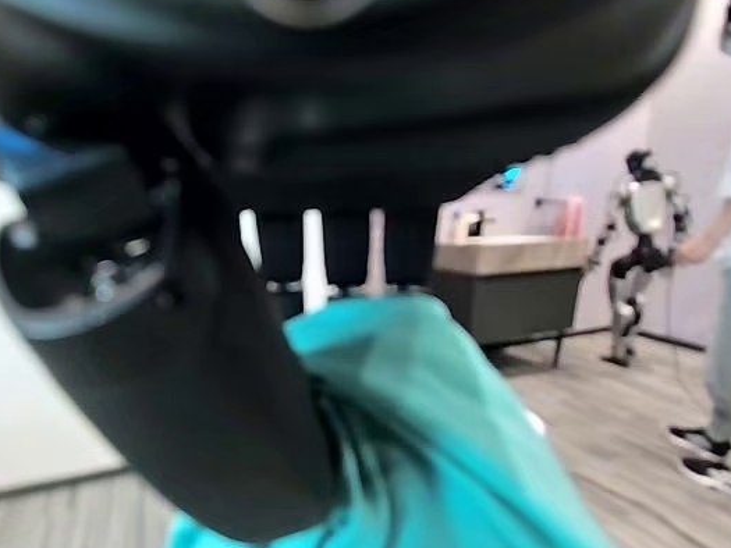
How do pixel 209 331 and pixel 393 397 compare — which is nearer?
pixel 209 331

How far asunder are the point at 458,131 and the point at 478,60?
0.44 inches

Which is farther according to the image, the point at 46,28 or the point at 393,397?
the point at 393,397

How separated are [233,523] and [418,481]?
4.0 cm

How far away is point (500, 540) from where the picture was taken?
0.09 metres

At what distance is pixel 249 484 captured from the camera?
67mm

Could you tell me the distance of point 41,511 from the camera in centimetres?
116.7

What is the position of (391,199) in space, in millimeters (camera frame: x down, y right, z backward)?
(-15, 5, -90)

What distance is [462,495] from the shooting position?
9.0 centimetres

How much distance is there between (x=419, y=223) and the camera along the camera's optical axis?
4.76 inches

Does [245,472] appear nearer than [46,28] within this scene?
No

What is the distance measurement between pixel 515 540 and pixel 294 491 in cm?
4.9

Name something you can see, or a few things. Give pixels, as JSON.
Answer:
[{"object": "dark counter", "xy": [510, 294]}]

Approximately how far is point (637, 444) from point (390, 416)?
5.748 feet

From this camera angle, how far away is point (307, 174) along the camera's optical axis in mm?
70

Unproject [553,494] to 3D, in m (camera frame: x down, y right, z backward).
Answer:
(0.048, 0.041, -0.091)

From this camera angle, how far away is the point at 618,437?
4.948 feet

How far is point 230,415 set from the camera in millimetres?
60
